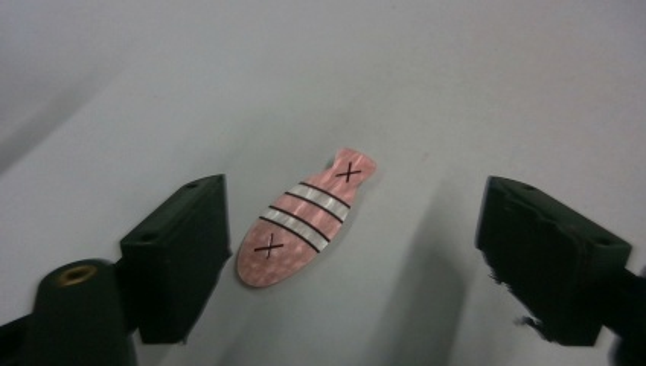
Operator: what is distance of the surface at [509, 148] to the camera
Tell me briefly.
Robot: It's about 13.1 centimetres away.
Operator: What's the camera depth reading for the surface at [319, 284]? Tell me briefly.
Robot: Its depth is about 10.5 centimetres.
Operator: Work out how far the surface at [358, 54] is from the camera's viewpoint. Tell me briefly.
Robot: Close to 15.2 centimetres.
